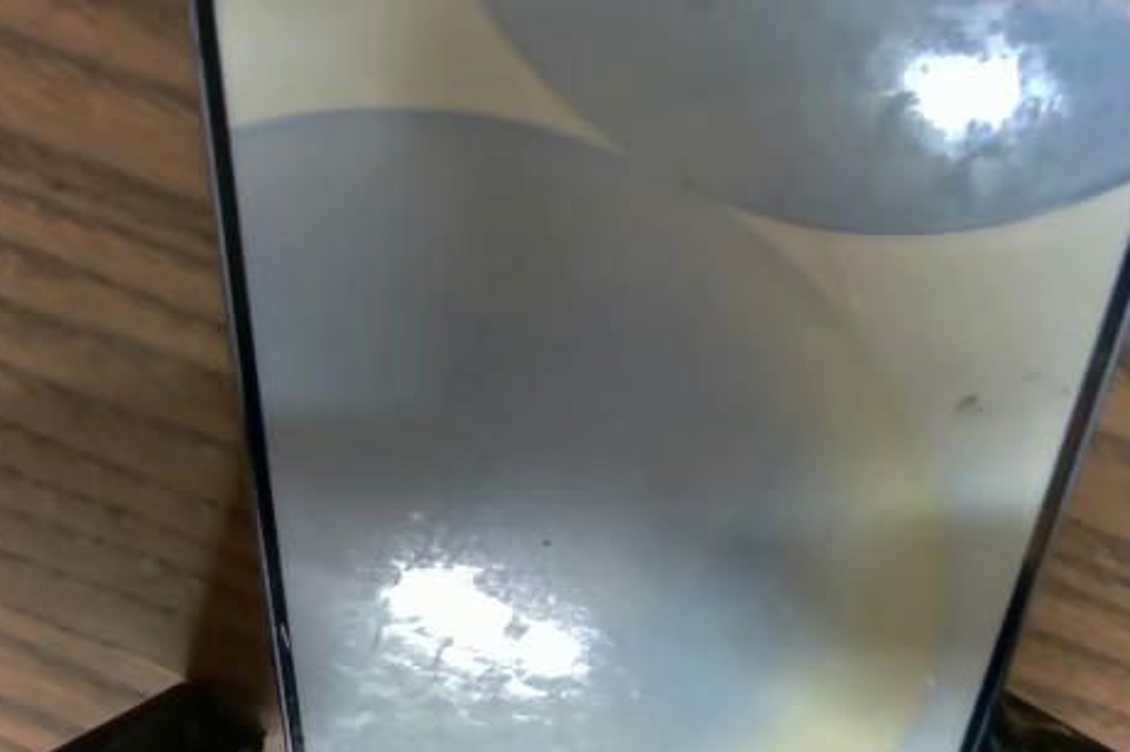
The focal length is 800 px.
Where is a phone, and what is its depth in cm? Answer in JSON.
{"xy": [685, 260], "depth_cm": 7.3}
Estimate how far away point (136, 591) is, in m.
0.089
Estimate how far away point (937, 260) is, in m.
0.073
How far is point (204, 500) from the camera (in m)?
0.084
